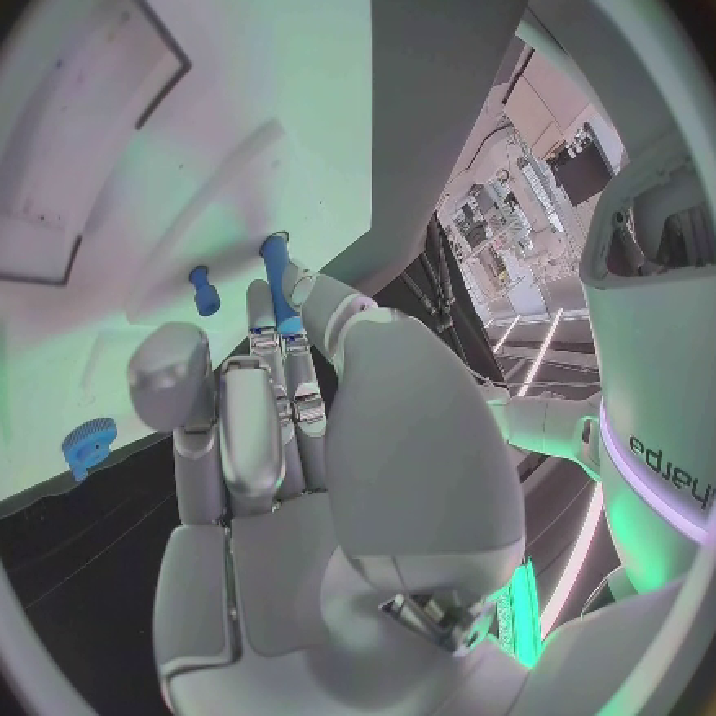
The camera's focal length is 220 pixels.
**For the log: distance between the surface at <323, 165> and the surface at <232, 287>?**
8.9 cm

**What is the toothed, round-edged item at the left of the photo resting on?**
It is resting on the pale work surface, next to its edge.

**How far is the blue peg at pixel <278, 284> away from the surface at <245, 225>?**
3.3 cm

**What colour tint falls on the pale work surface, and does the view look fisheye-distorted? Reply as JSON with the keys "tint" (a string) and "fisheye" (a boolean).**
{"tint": "green", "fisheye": true}

**Please report the distance between the lens and the surface at <384, 206>.**
20.0 cm

**Checking: how far is the blue peg at pixel <278, 284> from my camera right now?**
12.0 cm

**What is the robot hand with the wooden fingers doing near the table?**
The robot hand's fingers are not wooden; they are smooth and grey, and they are reaching towards a blue peg-like object.

